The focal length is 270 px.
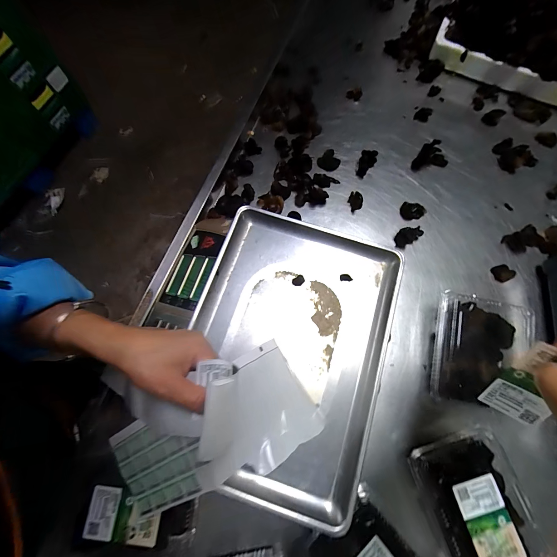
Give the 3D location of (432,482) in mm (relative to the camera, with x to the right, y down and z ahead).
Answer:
(201, 266, 358)

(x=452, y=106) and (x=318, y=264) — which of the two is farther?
(x=452, y=106)

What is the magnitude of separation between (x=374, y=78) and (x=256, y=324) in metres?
0.639

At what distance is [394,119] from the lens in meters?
0.598

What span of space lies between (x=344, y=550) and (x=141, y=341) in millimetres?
366

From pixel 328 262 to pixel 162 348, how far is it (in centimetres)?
23.6

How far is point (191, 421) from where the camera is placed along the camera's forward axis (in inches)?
9.93

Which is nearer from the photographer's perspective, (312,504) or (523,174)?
(312,504)

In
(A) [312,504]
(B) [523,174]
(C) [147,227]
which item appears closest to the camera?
(A) [312,504]

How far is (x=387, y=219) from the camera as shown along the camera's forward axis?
530 mm

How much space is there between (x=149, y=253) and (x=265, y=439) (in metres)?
1.221

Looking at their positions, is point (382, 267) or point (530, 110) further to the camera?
point (530, 110)

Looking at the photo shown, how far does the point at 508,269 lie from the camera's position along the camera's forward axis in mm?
482

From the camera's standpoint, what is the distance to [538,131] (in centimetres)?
59.6

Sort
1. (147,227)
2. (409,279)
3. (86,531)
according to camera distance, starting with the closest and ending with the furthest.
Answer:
(86,531), (409,279), (147,227)

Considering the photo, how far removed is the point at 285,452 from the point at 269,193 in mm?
418

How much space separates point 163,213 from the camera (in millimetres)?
1436

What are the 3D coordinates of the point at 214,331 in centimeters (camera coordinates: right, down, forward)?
(-8.2, 6.8, 35.3)

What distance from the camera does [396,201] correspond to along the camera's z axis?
0.537m

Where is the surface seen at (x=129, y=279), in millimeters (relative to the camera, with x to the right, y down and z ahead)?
(-722, 3, 1333)

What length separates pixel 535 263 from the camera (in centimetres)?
50.2

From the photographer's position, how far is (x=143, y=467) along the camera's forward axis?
301 mm

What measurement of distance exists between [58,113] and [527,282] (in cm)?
198.3
